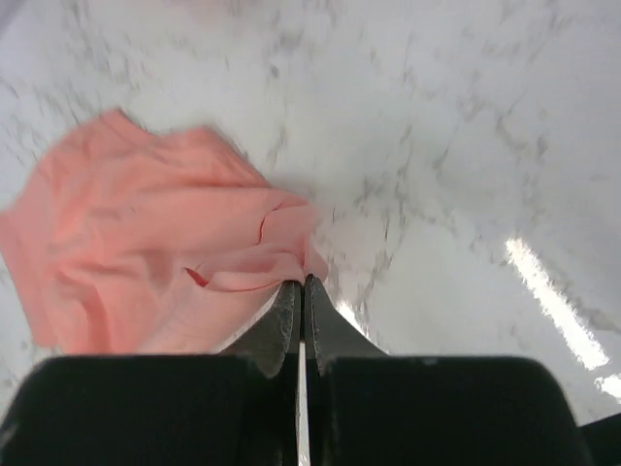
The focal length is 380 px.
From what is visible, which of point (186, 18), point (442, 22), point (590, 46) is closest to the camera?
point (590, 46)

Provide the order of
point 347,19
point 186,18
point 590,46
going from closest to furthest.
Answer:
point 590,46, point 347,19, point 186,18

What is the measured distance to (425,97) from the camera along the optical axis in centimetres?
29.1

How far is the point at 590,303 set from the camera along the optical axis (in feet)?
0.810

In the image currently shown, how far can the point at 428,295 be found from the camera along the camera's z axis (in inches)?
11.35

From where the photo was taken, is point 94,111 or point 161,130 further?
point 94,111

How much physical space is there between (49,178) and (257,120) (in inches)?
11.48

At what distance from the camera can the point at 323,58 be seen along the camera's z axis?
0.325 meters

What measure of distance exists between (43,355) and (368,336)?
42.7 centimetres

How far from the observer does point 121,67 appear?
42.4 centimetres

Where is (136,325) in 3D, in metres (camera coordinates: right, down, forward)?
(-0.181, 0.096, 0.395)

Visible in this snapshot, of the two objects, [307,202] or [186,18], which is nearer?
[307,202]

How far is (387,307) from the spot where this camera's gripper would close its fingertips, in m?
0.169

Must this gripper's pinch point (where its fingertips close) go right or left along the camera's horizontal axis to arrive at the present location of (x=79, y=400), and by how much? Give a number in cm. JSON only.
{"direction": "left", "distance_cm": 1.8}

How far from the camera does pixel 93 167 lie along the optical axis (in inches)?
16.81

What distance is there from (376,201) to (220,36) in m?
0.228

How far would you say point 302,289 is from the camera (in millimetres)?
130

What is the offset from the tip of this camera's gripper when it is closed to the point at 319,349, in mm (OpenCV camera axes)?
(4, 4, -69)

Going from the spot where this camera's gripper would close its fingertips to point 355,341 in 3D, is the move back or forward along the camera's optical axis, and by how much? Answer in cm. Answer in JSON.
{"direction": "back", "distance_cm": 6.4}

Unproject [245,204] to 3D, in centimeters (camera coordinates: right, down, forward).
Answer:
(-5.7, -2.7, 34.3)

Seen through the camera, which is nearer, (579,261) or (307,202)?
(579,261)

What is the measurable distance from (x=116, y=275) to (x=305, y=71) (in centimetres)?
28.5

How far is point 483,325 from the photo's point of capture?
0.273m

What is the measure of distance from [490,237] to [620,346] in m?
0.103

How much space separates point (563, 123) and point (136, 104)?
0.402 meters

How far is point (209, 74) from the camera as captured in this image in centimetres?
37.5

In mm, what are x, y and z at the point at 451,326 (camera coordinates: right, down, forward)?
(106, 69, 281)
